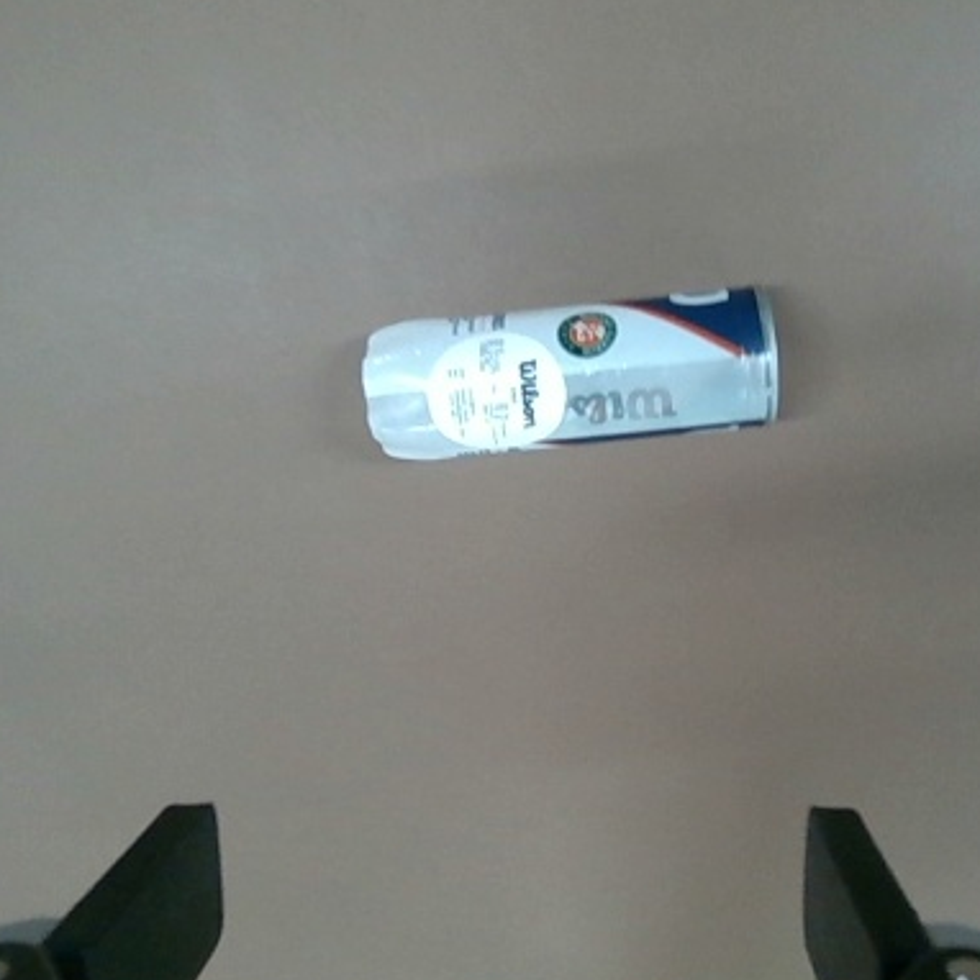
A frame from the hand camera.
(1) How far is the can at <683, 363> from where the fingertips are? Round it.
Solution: 0.36 meters.
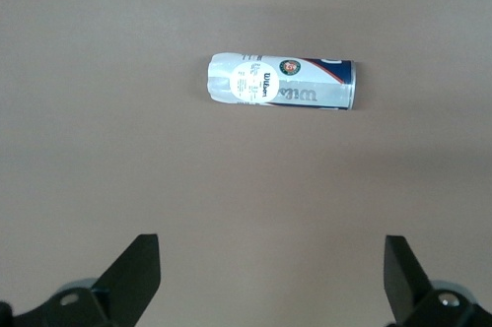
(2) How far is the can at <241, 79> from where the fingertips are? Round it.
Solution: 0.40 meters.
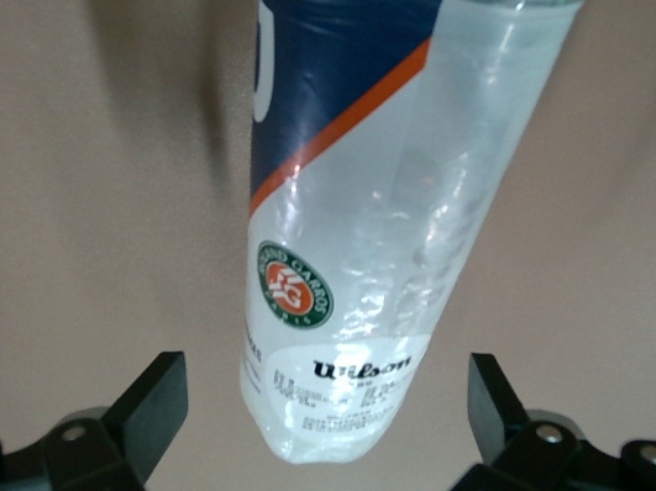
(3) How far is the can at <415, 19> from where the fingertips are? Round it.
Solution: 0.13 meters.
